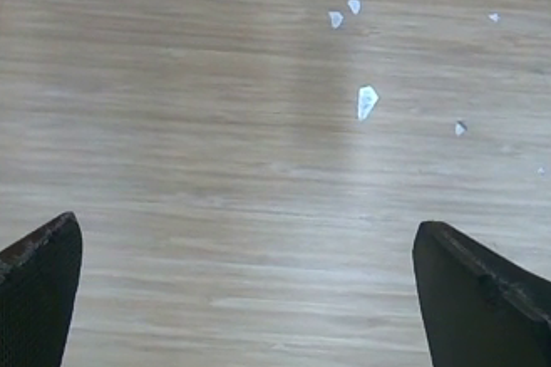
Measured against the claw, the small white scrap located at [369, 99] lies right.
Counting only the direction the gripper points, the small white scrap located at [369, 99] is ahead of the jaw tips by 13.7cm.
